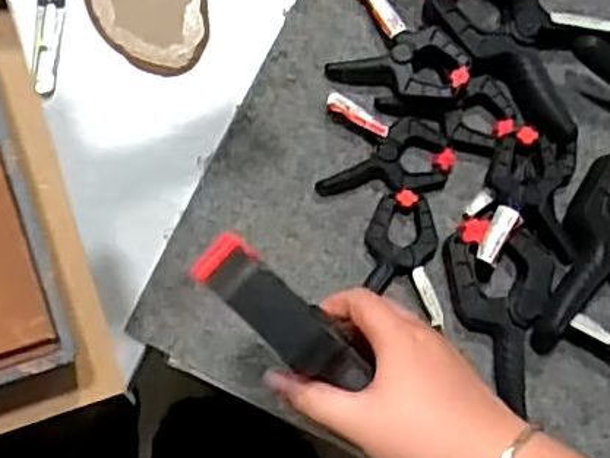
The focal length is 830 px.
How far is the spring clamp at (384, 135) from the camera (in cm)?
66.8
